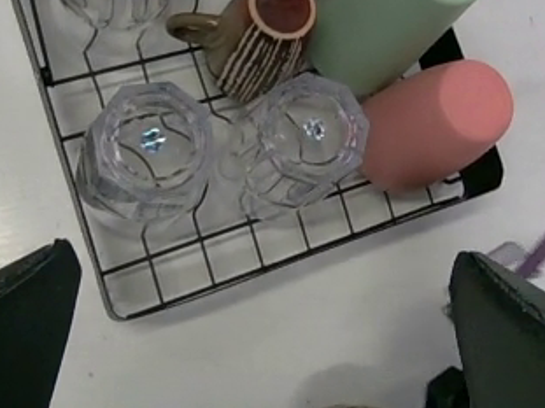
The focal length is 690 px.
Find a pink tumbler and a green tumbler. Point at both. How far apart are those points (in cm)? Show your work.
Pink tumbler: pixel (442, 116), depth ≈ 40.8 cm
Green tumbler: pixel (388, 9), depth ≈ 41.2 cm
Gap in the image plane ≈ 7.2 cm
Depth gap = 41.2 − 40.8 = 0.4 cm
Distance = √(gap in the image plane² + depth gap²) = √(7.2² + 0.4²) = 7.2 cm
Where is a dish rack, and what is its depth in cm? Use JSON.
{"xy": [212, 251], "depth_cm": 47.6}
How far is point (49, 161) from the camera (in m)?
0.46
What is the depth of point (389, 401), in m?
0.50
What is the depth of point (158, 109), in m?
0.37
